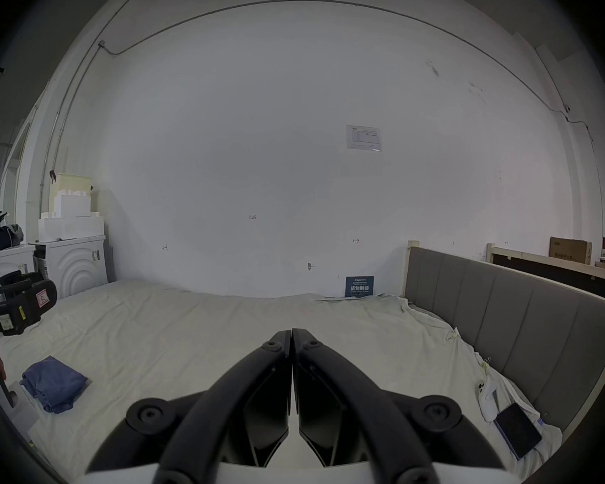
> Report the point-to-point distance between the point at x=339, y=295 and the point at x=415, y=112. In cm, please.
136.0
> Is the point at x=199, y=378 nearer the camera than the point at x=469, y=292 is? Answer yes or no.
yes
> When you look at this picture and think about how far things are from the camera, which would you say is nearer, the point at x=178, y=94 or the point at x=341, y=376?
point at x=341, y=376
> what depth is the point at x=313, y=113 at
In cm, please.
109.6
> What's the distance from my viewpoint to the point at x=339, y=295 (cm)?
118.7
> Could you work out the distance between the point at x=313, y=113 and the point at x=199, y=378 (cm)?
140.5
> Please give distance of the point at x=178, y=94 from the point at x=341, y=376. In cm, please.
182.7
